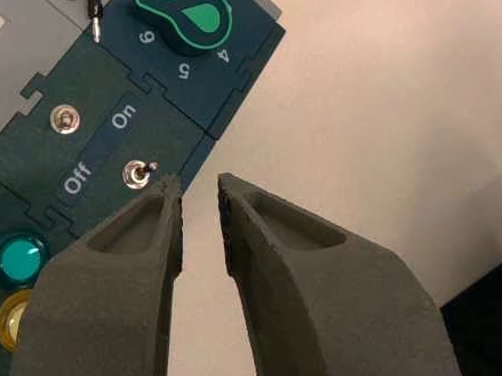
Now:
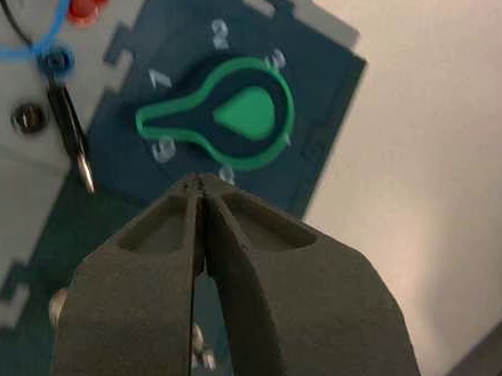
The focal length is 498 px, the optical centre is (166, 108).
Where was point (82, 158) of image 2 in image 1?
[96, 21]
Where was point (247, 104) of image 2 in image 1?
[203, 10]
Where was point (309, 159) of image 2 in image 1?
[240, 78]
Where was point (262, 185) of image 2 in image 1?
[206, 83]
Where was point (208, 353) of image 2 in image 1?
[151, 182]
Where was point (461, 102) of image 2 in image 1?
[368, 133]
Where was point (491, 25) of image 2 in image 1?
[392, 83]
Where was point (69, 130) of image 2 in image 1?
out of view
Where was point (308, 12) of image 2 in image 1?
out of view
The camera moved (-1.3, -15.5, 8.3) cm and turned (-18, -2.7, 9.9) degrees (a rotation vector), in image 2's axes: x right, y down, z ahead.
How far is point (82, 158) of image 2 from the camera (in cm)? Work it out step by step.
In image 1: (96, 21)
Lens distortion: small
With the camera's turn undone = (96, 21) rotated by (18, 2.7, -9.9) degrees = (84, -140)
Disparity in y = -140 - 158 = -298 px
Pixels from centre = -140 - 108 = -248 px
Depth = (focal length * move down - pixels from centre * move ahead) / disparity = (498 * (-15.5) - (-248) * 8.3) / (-298) = (-7719 - (-2058.4)) / (-298) = -5660.6 / (-298) = 19.0 cm
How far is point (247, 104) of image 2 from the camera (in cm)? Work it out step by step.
In image 1: (203, 10)
Lens distortion: small
With the camera's turn undone = (203, 10) rotated by (18, 2.7, -9.9) degrees = (198, -178)
Disparity in y = -178 - 104 = -282 px
Pixels from centre = -178 - 108 = -286 px
Depth = (focal length * move down - pixels from centre * move ahead) / disparity = (498 * (-15.5) - (-286) * 8.3) / (-282) = (-7719 - (-2373.8)) / (-282) = -5345.2 / (-282) = 19.0 cm
